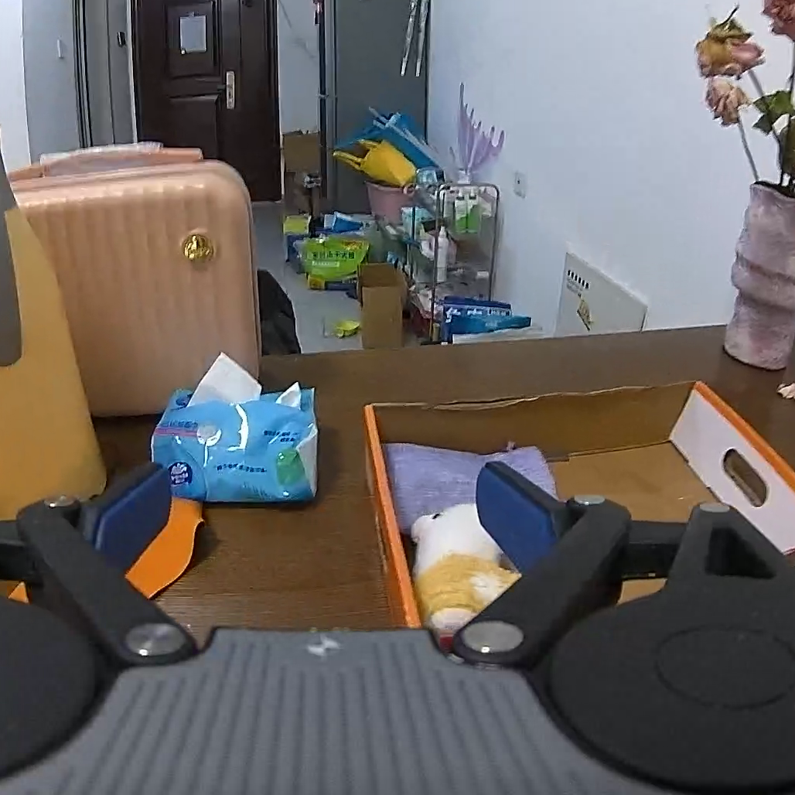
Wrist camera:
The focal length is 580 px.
Operator: Imagine showing someone this image flipped left-to-right; which object would they see farther right, the yellow-white soft toy or the blue tissue pack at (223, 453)?
Robot: The blue tissue pack.
Operator: Printed on a clear overhead transparency and flipped over, which side of the blue tissue pack would the yellow-white soft toy show up on, right or left?
Robot: Left.
